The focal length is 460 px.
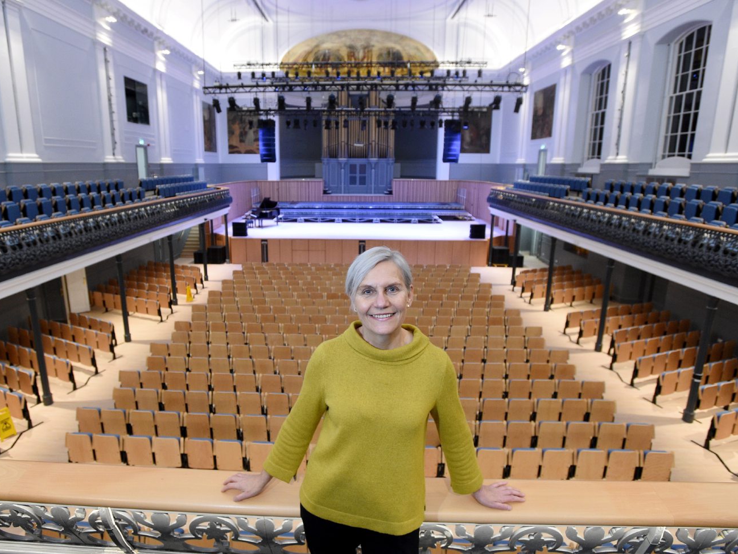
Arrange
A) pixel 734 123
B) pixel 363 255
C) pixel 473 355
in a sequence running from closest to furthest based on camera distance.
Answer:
pixel 363 255 < pixel 473 355 < pixel 734 123

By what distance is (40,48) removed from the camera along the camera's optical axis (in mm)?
11885

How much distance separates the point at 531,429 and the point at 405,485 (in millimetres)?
5498

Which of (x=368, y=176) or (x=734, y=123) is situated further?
(x=368, y=176)

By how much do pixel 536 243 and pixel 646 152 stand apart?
774 centimetres

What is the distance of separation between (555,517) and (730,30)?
13634 millimetres

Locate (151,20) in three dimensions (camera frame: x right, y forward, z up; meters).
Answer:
(-8.20, 17.29, 9.66)

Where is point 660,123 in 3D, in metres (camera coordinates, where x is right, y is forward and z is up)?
(8.56, 13.55, 4.51)

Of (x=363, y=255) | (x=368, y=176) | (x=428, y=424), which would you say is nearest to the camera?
(x=363, y=255)

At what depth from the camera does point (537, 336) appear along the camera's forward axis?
1023 centimetres

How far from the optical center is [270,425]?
617 centimetres

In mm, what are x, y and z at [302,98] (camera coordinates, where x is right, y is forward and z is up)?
(-4005, 27597, 10735)

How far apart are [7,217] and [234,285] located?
5.40 meters

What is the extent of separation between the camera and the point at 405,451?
1308mm

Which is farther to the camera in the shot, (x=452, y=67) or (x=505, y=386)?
(x=452, y=67)

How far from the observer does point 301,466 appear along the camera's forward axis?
564cm

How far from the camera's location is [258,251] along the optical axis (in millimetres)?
18095

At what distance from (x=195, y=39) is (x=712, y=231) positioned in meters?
22.6

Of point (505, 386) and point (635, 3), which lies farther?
point (635, 3)

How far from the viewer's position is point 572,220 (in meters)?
12.2

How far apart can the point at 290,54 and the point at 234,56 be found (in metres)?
3.07

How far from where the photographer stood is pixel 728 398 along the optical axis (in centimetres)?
799

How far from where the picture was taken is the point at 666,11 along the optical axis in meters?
12.7
